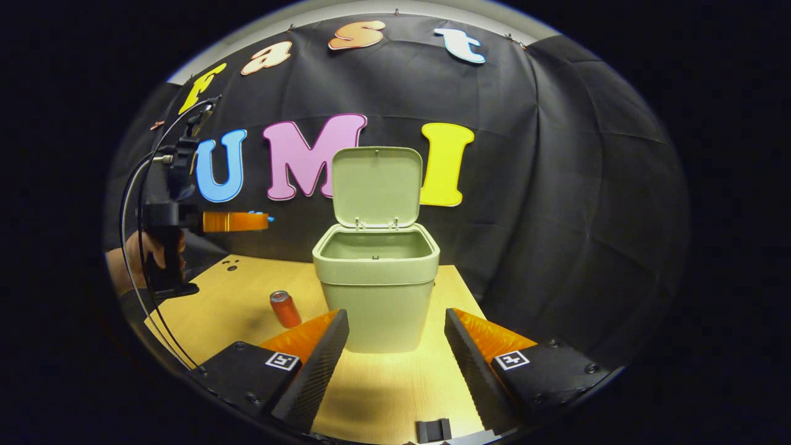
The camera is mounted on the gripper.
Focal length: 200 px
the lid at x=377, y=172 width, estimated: 19 cm
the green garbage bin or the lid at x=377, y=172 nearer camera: The lid
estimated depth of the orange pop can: 39 cm
